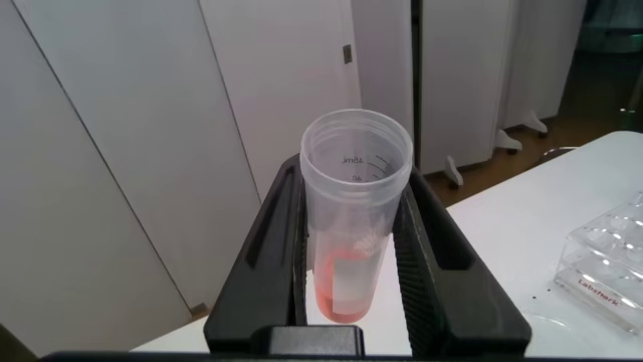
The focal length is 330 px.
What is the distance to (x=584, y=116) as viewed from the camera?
2050mm

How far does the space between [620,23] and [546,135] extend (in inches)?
35.94

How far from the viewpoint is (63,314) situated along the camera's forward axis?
37.53 inches

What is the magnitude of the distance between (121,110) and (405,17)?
86.0 centimetres

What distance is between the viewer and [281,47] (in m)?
0.87

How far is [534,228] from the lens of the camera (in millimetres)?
448

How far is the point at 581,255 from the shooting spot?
337 millimetres

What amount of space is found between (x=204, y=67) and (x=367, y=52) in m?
0.50

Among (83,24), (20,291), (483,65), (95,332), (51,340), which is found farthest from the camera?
(483,65)

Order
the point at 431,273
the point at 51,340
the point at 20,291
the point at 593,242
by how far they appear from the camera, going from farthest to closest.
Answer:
the point at 51,340 > the point at 20,291 > the point at 593,242 > the point at 431,273

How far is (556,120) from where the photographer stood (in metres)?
2.07

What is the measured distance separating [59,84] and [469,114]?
1.63 metres

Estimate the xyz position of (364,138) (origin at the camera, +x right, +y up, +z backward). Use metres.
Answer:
(0.017, 0.015, -0.114)

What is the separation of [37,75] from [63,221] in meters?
0.39

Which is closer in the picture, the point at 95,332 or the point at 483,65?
the point at 95,332

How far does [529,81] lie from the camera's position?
1906mm

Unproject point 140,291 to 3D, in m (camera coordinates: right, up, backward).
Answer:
(-0.600, -0.380, -1.103)

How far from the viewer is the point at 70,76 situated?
81.9 cm

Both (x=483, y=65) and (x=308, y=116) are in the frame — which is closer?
(x=308, y=116)

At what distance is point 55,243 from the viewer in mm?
905

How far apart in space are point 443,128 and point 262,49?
107.6cm

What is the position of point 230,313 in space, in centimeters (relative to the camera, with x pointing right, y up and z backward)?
(-1.8, -2.8, -6.8)

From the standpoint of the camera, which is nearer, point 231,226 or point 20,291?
point 20,291
